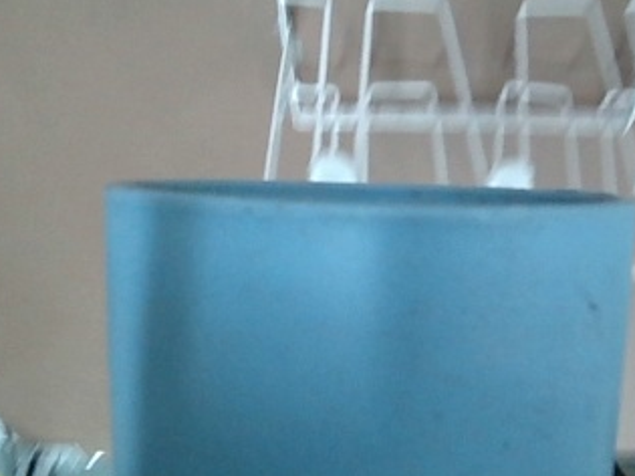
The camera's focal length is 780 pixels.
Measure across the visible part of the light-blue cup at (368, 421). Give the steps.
True span ≈ 6.9 cm
Endpoints: (113, 421), (617, 421)
Span in pixels = 617 - 113 = 504 px
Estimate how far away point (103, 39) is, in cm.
48.4
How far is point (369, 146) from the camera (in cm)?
56.1
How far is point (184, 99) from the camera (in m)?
0.524
